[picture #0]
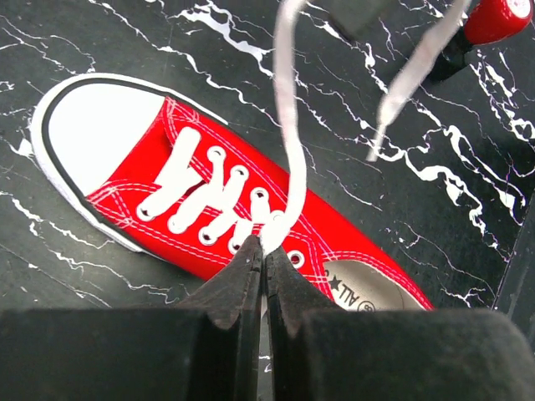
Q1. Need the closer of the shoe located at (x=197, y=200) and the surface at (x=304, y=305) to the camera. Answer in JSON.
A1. {"answer": "surface at (x=304, y=305)"}

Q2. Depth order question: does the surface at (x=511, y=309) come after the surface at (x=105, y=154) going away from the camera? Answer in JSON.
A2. {"answer": true}

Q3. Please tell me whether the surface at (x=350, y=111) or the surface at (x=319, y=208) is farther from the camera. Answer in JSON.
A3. {"answer": "surface at (x=350, y=111)"}

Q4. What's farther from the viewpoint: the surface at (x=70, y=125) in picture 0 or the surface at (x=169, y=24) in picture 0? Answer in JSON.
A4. {"answer": "surface at (x=169, y=24) in picture 0"}

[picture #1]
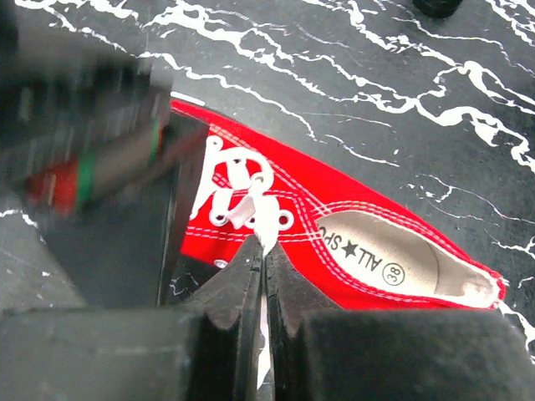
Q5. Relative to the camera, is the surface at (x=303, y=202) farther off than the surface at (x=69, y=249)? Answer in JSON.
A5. {"answer": true}

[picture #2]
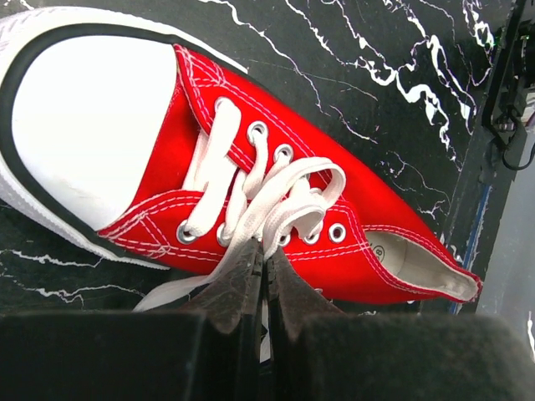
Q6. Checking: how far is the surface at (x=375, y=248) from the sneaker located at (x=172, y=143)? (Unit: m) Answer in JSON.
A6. {"answer_m": 0.133}

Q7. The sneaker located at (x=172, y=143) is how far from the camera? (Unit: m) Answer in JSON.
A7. {"answer_m": 0.124}

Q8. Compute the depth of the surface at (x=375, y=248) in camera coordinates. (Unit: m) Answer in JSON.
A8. {"answer_m": 0.206}

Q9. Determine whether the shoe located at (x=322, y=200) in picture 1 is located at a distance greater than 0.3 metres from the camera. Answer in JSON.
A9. {"answer": false}

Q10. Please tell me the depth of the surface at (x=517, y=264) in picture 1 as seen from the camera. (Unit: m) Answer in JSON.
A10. {"answer_m": 0.235}

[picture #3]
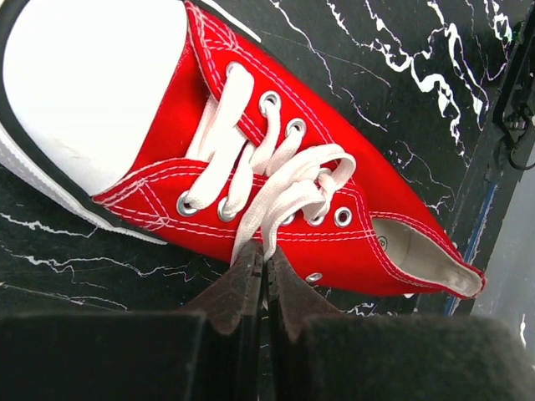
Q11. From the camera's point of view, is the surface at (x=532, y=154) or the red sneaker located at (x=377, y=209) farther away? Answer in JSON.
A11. {"answer": "surface at (x=532, y=154)"}

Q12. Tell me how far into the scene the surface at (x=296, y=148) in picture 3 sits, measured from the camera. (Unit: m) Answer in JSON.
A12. {"answer_m": 0.143}

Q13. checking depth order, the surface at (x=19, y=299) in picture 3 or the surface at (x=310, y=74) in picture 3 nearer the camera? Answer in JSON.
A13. {"answer": "surface at (x=19, y=299) in picture 3"}

